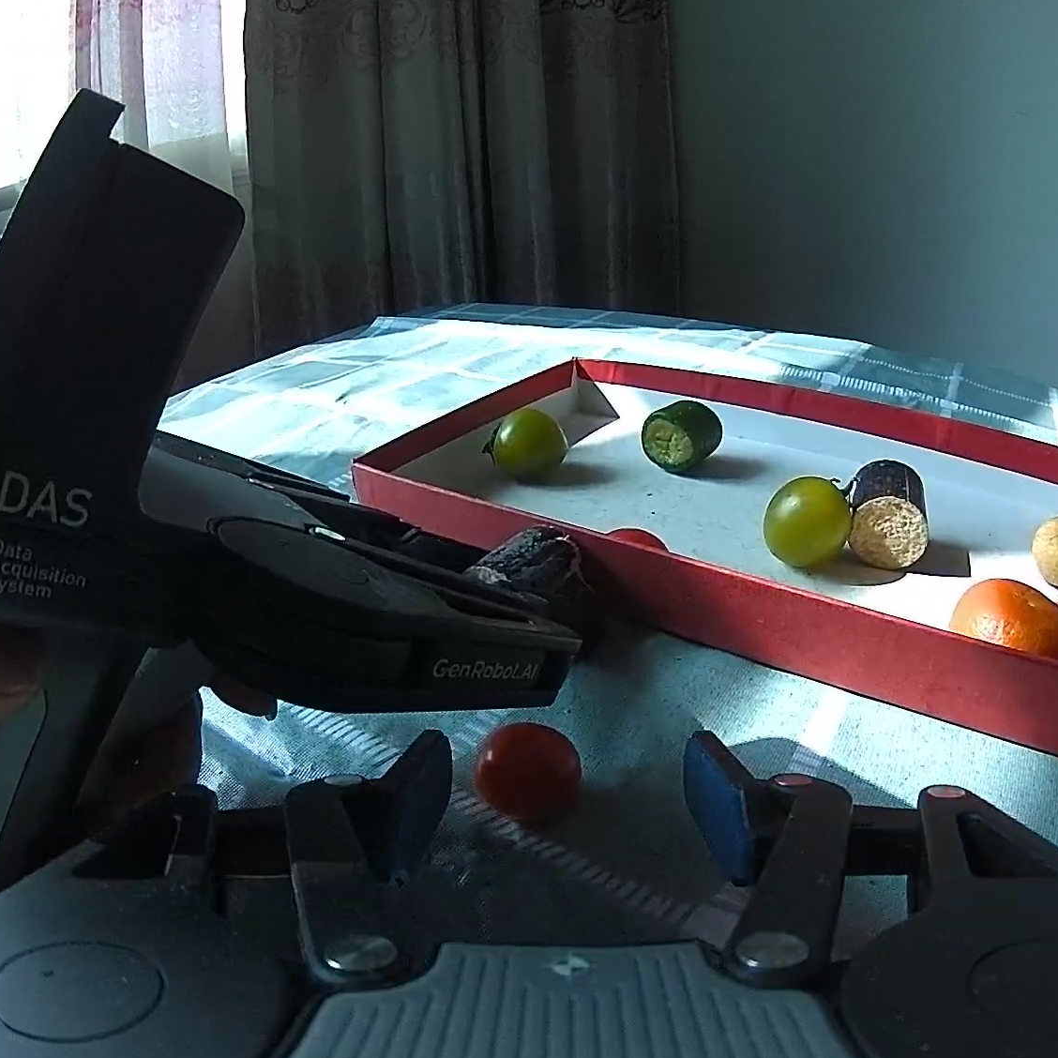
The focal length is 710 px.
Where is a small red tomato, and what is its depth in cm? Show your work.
Position in the image: (525, 772)
Endpoints: (476, 762), (580, 782)
Apparent size = √((580 - 476)² + (782 - 762)²) = 106 px
Actual size ≈ 2.7 cm
Distance from the camera = focal length × actual size / apparent size = 710 × 2.7 / 106 = 18.1 cm
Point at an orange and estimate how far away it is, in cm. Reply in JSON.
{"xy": [999, 611], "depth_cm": 18.7}
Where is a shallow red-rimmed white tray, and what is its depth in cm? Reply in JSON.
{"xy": [858, 627], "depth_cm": 19.2}
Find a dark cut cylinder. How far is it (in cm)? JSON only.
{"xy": [890, 522], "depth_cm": 25.5}
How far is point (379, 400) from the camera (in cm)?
48.0
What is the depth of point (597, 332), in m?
0.633
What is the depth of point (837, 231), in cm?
105.8
